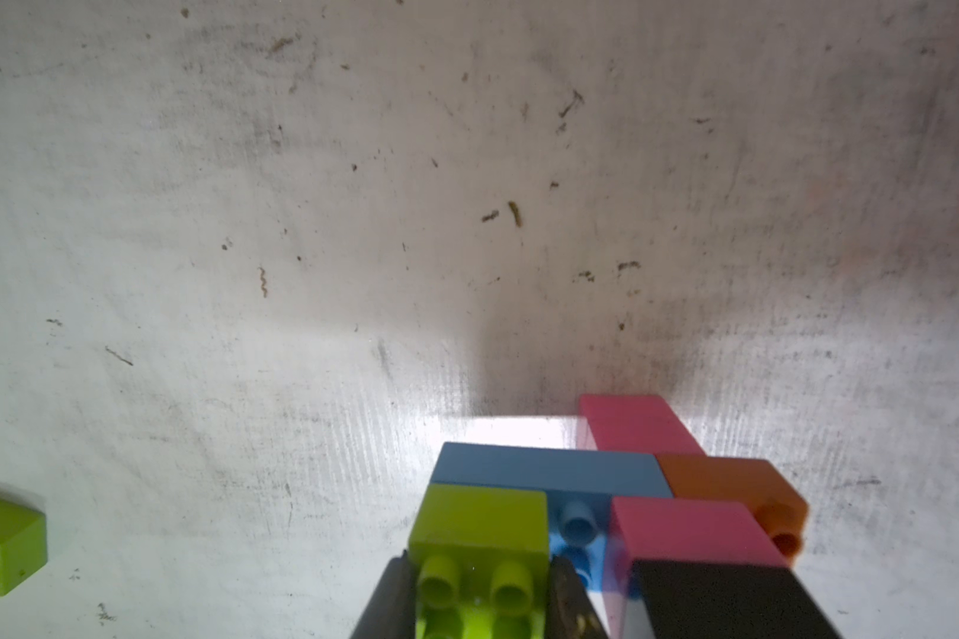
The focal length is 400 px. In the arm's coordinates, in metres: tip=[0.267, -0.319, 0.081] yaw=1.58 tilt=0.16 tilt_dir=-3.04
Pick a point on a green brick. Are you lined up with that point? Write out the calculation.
Green brick: pixel (480, 527)
Where the gripper would land: (480, 578)
Offset right in the picture ≈ 0.000 m
Offset up in the picture ≈ 0.015 m
Picture right, in the arm's axes = (cos(yaw), sin(yaw)) = (cos(1.58), sin(1.58)) = (-0.009, 1.000)
Picture up, in the arm's axes = (-sin(yaw), cos(yaw)) = (-1.000, -0.009)
Move = offset right × picture right + offset up × picture up = 0.000 × (-0.009, 1.000) + 0.015 × (-1.000, -0.009) = (-0.015, 0.000) m
Target = tip + move = (0.267, -0.319) + (-0.015, 0.000) = (0.252, -0.319) m
Distance to move = √((-0.015)² + 0.000²) = 0.015 m
Lined up (within 0.02 m)? 0.015 < 0.02, so yes
